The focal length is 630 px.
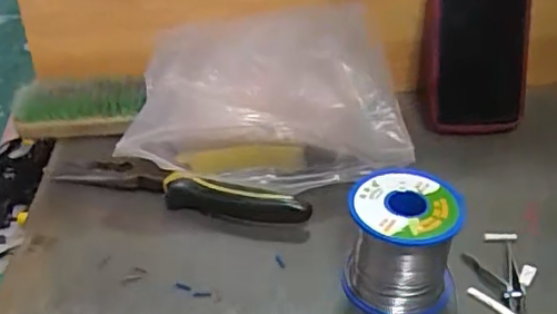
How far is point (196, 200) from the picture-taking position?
444 millimetres

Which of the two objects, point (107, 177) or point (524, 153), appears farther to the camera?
point (524, 153)

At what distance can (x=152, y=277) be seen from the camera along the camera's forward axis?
0.396 m

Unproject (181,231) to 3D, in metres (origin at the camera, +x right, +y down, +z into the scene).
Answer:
(-0.066, 0.050, 0.434)

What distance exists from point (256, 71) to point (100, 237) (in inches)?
6.41

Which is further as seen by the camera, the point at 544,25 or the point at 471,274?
the point at 544,25

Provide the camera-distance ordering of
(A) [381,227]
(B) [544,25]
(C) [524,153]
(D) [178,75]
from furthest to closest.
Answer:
(B) [544,25] → (C) [524,153] → (D) [178,75] → (A) [381,227]

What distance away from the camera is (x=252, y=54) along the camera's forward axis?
48.7 cm

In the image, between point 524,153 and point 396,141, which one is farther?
point 524,153

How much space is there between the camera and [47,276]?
39.6 centimetres

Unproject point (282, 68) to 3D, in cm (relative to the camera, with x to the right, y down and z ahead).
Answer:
(0.4, -6.9, 49.1)

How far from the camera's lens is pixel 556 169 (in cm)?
50.1

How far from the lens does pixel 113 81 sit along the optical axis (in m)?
0.532

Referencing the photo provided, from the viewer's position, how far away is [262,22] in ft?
1.709

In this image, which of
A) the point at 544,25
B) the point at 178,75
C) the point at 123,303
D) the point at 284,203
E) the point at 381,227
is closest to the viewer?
the point at 381,227

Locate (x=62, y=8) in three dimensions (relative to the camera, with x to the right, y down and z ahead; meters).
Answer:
(-0.175, -0.121, 0.523)

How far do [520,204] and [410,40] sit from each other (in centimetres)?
19.0

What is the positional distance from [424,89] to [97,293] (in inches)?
13.91

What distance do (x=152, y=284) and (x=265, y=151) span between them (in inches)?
5.46

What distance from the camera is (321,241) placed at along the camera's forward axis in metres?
0.435

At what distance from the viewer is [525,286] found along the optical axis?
38.8 cm

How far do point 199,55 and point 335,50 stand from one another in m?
0.106

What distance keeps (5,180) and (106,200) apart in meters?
1.466
